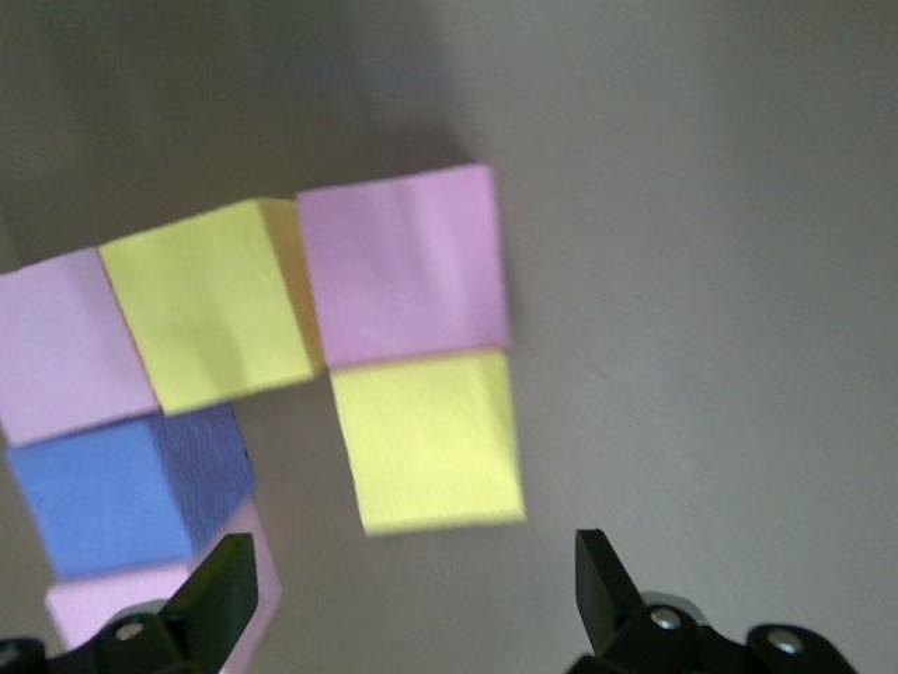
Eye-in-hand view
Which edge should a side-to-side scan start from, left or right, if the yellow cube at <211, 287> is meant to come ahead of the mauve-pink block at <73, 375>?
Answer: Right
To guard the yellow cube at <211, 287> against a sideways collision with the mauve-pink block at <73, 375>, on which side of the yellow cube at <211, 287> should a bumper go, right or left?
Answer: Left
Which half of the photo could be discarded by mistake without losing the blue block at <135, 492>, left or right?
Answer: Right
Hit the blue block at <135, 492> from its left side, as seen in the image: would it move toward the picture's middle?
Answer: Yes
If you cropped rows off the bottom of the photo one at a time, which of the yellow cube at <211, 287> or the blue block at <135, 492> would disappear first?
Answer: The blue block
